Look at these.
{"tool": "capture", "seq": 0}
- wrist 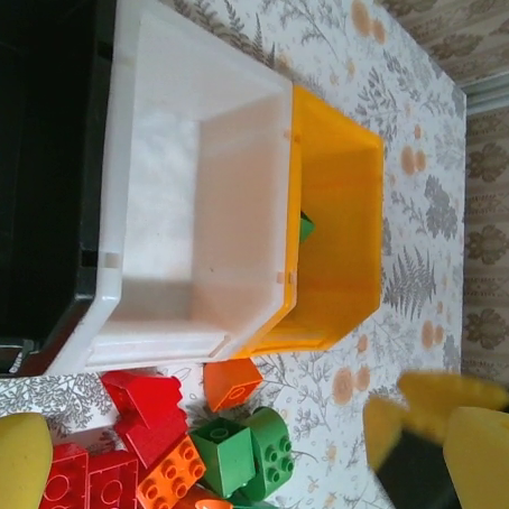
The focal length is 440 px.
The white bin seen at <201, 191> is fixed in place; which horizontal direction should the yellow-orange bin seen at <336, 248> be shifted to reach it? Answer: left
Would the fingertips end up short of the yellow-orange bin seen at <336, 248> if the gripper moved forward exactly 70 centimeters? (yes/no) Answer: no
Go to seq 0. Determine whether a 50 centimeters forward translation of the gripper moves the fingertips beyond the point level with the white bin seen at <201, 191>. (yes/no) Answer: yes
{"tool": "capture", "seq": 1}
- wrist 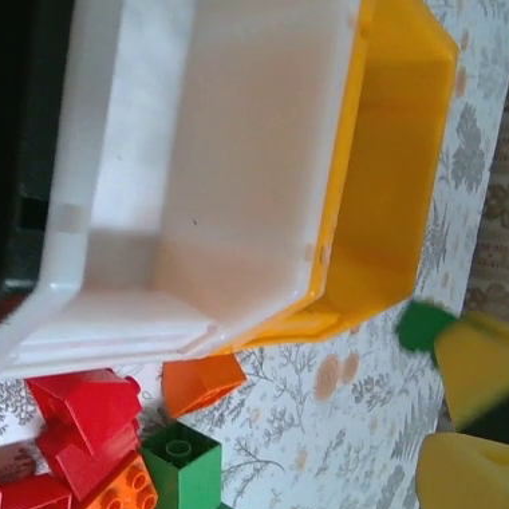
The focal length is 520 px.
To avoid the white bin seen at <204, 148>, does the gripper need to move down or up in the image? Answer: down
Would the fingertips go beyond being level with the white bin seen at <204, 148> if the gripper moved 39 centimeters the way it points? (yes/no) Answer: yes
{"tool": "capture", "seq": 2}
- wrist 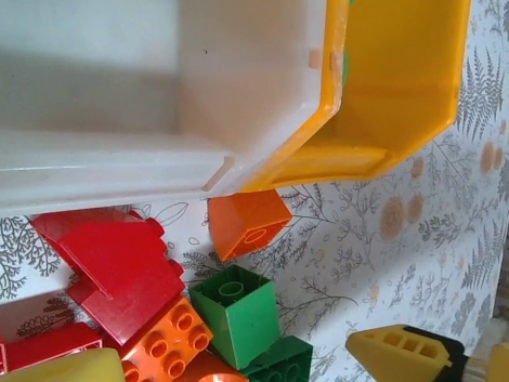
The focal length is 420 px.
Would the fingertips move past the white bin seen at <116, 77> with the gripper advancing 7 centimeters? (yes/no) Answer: no
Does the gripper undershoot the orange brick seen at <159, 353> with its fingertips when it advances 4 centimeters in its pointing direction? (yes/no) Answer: yes
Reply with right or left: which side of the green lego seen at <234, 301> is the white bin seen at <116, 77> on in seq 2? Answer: left
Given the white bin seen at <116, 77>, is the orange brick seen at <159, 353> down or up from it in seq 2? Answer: down
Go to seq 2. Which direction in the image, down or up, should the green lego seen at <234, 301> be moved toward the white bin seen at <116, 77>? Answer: up
